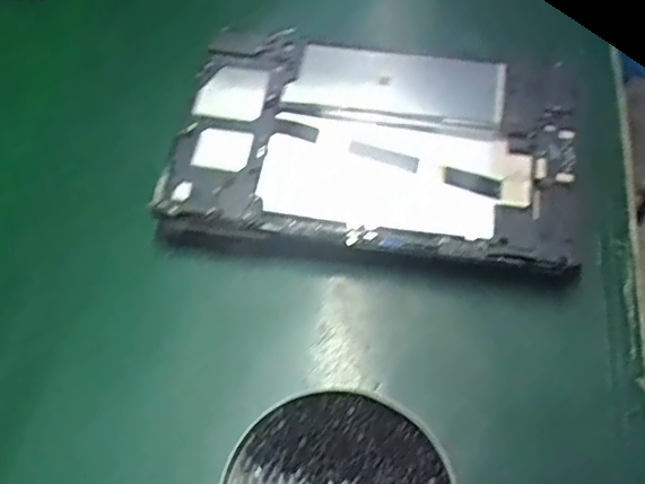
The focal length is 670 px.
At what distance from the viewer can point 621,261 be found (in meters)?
0.38

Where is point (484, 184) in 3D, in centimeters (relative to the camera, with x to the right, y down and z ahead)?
(9.4, -3.4, 38.9)

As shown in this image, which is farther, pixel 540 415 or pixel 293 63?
pixel 293 63

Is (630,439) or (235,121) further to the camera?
(235,121)

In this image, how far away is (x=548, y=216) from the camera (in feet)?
1.22

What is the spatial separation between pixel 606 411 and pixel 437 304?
10.1cm

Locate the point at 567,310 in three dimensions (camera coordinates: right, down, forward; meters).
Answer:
(0.134, 0.038, 0.365)

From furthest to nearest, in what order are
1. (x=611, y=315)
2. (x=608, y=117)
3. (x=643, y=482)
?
(x=608, y=117), (x=611, y=315), (x=643, y=482)

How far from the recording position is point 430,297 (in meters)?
0.37

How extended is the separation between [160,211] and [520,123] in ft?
0.72

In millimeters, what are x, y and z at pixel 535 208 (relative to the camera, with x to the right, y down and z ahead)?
(121, -19, 379)

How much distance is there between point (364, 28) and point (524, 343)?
32.9 cm

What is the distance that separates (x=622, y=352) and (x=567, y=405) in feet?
0.14

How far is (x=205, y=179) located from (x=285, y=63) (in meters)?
0.10

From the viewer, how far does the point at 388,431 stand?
0.34m

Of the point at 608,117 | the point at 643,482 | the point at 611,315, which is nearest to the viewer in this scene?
the point at 643,482

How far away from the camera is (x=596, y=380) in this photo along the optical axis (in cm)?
35.1

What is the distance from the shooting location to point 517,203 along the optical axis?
38.3cm

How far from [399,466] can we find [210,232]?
0.547 ft

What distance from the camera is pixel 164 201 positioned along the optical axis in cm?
39.0

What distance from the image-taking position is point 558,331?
1.185ft

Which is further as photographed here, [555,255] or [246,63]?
[246,63]

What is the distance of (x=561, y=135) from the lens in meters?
0.40
